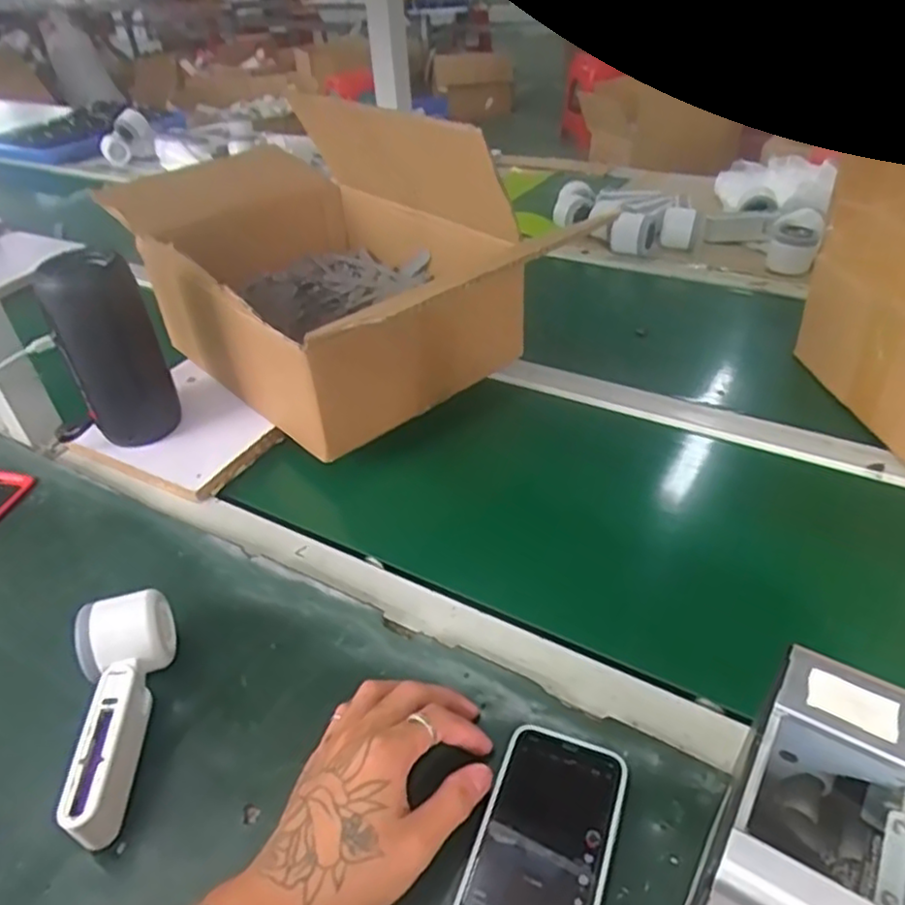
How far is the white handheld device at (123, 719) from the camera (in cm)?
46.1
